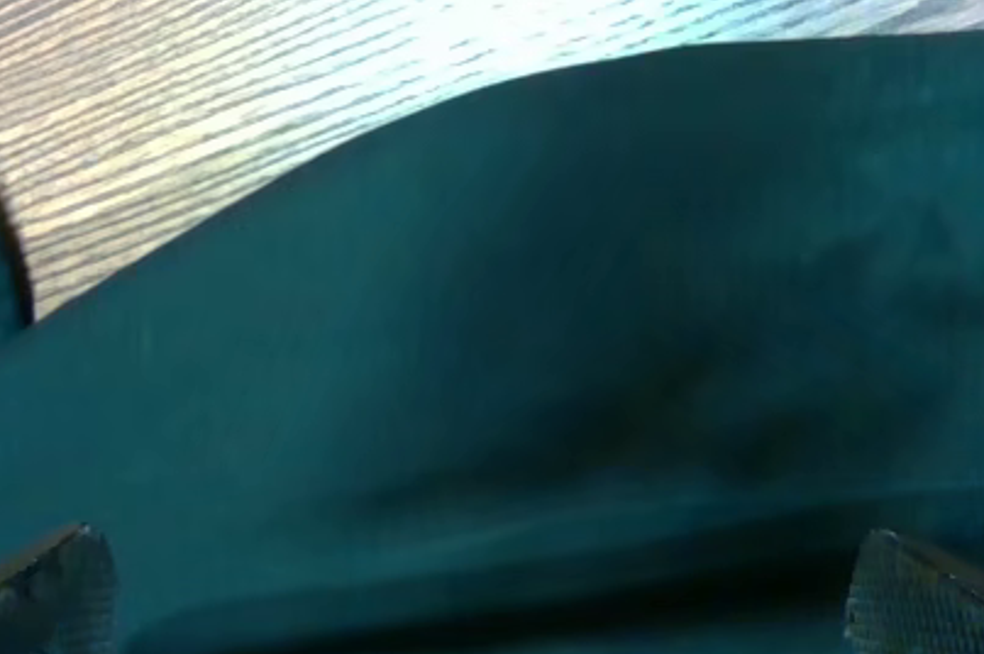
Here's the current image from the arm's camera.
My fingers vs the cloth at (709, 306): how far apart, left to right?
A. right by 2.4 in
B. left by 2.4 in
A
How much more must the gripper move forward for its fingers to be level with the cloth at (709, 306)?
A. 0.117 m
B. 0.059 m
A
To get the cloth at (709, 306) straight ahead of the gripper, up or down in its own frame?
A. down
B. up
A
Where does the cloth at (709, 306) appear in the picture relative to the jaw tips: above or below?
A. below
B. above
B
